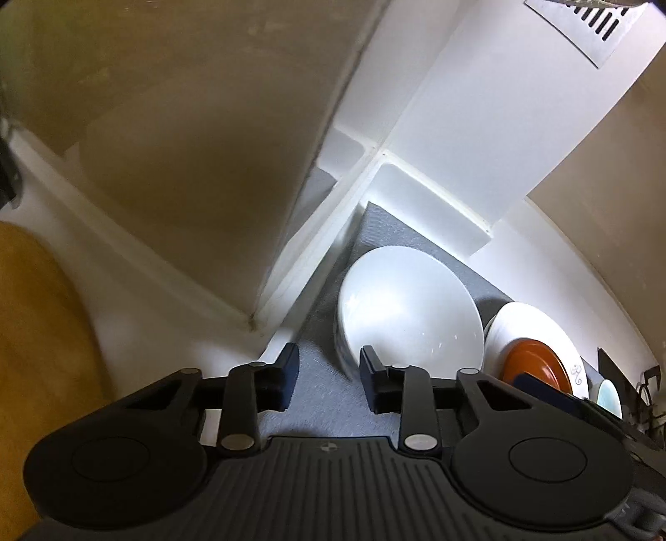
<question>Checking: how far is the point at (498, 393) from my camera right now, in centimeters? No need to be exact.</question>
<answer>approximately 8 centimeters</answer>
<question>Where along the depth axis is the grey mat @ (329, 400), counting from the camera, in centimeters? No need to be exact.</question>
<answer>approximately 21 centimeters</answer>
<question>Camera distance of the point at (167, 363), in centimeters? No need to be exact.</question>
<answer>approximately 19 centimeters</answer>
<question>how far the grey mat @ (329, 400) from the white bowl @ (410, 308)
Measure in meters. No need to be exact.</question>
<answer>approximately 0.09 meters</answer>
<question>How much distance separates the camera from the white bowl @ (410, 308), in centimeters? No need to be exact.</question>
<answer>approximately 22 centimeters</answer>
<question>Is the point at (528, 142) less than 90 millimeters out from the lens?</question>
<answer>no</answer>
